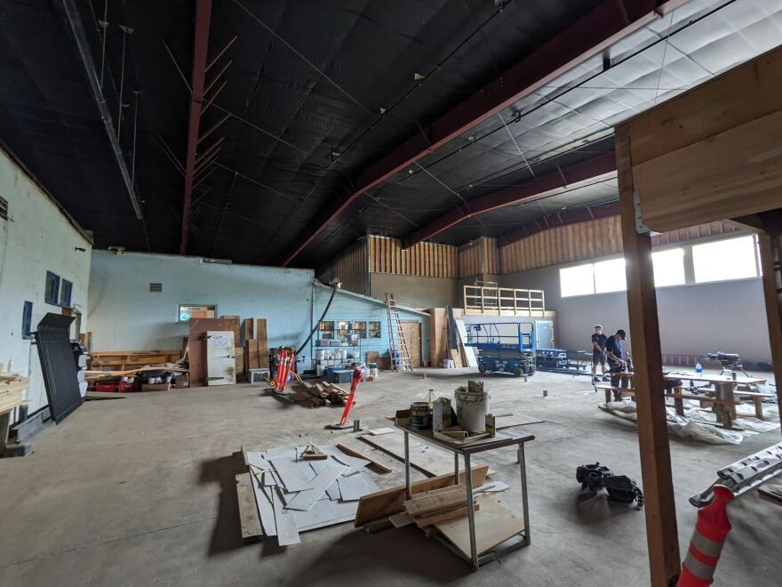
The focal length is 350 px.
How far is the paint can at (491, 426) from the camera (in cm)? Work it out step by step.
Opposite edges: (490, 413), (490, 437)
Actual size ≈ 15.6 cm
Apparent size = 437 - 413 = 24 px
Distance from the camera = focal length * actual size / apparent size = 350 * 15.6 / 24 = 227.5 cm
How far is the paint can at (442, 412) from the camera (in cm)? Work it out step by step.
Opposite edges: (441, 397), (441, 431)
Actual size ≈ 22.9 cm
Apparent size = 431 - 397 = 34 px
Distance from the camera = focal length * actual size / apparent size = 350 * 22.9 / 34 = 235.7 cm
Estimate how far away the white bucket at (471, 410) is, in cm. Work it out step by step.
Opposite edges: (466, 387), (466, 431)
Actual size ≈ 28.4 cm
Apparent size = 431 - 387 = 44 px
Distance from the camera = focal length * actual size / apparent size = 350 * 28.4 / 44 = 225.9 cm
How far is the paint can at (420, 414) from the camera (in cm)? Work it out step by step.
Opposite edges: (420, 401), (420, 429)
Actual size ≈ 20.5 cm
Apparent size = 429 - 401 = 28 px
Distance from the camera = focal length * actual size / apparent size = 350 * 20.5 / 28 = 256.2 cm
